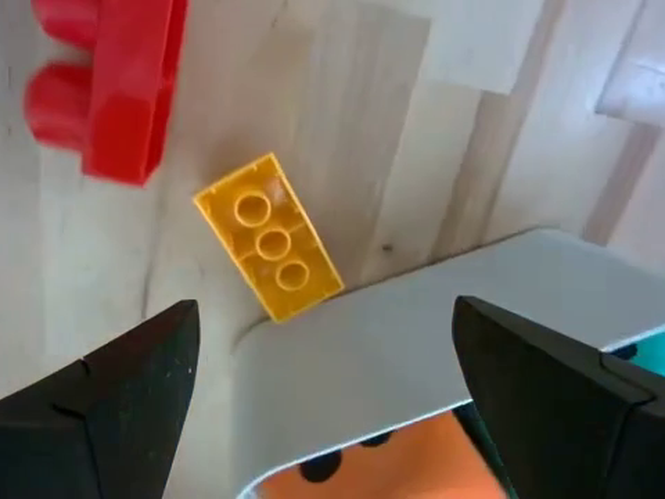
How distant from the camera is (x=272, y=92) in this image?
0.540 ft

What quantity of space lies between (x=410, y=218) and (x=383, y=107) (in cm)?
5.1

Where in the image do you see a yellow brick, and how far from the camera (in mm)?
(268,237), 168 mm

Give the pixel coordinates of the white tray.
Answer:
(444, 333)

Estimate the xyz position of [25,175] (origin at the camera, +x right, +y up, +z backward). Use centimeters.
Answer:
(-11.0, 2.6, -15.2)

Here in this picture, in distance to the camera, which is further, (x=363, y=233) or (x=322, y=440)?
(x=363, y=233)

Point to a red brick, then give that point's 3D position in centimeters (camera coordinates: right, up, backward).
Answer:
[110,83], at (-6.1, 4.6, -12.0)

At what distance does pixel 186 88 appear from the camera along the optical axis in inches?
6.13

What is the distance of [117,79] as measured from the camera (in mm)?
120

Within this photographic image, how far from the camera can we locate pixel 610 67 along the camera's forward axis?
0.20 meters

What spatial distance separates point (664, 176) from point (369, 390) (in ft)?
0.62

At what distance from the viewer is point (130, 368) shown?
69 millimetres

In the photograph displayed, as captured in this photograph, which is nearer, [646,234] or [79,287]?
[79,287]

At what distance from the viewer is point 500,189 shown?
21.1 cm

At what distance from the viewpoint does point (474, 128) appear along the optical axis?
0.637ft

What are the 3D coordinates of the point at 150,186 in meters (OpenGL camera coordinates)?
(-0.069, 0.024, -0.167)

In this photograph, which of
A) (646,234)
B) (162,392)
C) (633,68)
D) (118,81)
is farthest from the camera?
(646,234)

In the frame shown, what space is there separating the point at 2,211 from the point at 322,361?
130 millimetres

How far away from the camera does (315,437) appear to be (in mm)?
140
